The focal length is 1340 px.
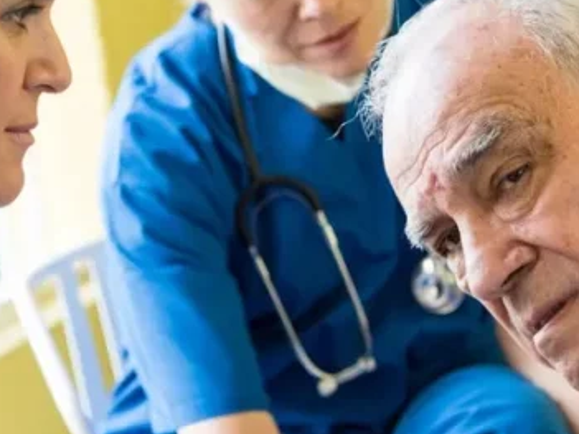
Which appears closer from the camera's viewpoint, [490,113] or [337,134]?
[490,113]

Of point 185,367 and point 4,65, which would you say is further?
point 185,367

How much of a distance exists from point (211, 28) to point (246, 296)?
1.17 ft

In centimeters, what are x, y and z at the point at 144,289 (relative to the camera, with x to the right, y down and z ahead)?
(-17, 9, 161)

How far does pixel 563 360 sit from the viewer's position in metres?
1.10

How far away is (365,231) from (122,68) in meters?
1.19

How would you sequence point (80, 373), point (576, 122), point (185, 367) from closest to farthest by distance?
point (576, 122), point (185, 367), point (80, 373)

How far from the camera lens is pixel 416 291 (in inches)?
69.7

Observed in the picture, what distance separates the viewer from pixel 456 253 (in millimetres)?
1171

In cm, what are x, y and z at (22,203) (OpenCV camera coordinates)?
(-55, -3, 279)

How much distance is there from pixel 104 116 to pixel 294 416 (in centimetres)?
116

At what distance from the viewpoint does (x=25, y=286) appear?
6.30ft

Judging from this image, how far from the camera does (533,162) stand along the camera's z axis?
1064mm

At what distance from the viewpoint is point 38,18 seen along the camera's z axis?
1184 millimetres

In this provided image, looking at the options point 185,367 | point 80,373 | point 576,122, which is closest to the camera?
point 576,122

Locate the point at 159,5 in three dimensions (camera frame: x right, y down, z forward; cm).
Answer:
(-28, -46, 291)

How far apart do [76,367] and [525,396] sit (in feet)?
2.41

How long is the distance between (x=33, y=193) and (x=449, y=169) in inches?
72.7

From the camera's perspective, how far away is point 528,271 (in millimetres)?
1092

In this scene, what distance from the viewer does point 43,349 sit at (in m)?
1.88

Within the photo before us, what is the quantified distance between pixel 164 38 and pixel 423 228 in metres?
0.76

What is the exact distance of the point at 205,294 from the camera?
159 cm
